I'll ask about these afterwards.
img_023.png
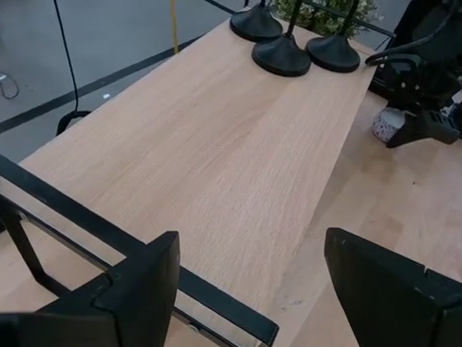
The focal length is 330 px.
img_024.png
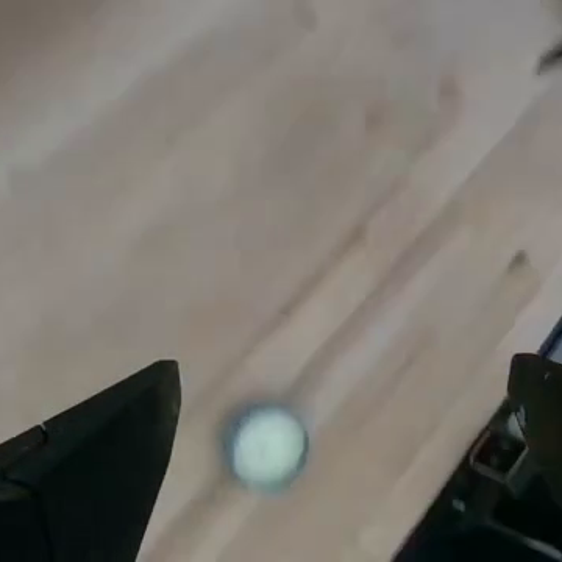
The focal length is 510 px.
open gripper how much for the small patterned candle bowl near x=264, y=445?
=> 62mm.
